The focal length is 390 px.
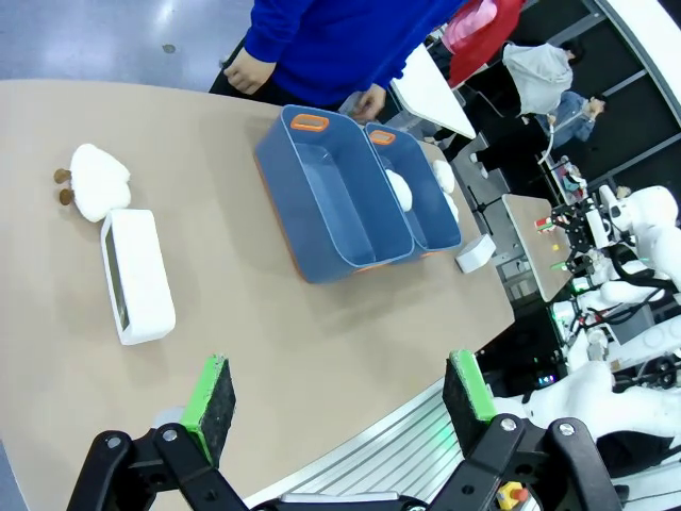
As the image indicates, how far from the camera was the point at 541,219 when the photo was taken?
87.44 inches

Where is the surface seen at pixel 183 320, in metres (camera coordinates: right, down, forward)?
(-0.186, 0.071, 0.429)

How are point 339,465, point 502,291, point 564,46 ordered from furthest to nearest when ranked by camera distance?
1. point 564,46
2. point 502,291
3. point 339,465

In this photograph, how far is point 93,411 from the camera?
1.038ft

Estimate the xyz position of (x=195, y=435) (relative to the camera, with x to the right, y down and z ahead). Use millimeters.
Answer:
(-42, 51, 99)

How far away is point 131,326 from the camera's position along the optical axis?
0.324m

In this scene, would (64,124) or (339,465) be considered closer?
(64,124)

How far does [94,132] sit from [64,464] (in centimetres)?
40.6

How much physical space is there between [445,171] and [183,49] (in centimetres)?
156.1

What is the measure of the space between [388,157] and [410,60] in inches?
33.64

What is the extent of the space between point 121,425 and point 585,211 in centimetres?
86.3

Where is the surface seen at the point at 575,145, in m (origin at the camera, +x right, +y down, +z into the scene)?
(3.176, -1.567, 4.387)

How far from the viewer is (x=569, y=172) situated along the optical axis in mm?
4128

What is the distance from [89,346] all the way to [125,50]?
1735mm

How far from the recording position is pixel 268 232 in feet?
1.869

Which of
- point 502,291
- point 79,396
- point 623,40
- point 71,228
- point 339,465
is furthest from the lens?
point 623,40

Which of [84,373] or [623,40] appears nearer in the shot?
[84,373]

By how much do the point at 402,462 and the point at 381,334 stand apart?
0.773ft

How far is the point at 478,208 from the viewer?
367.5 cm

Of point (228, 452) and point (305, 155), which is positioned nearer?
point (228, 452)

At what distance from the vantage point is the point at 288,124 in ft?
2.015

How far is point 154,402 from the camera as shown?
1.205 ft

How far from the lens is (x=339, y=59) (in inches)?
28.78
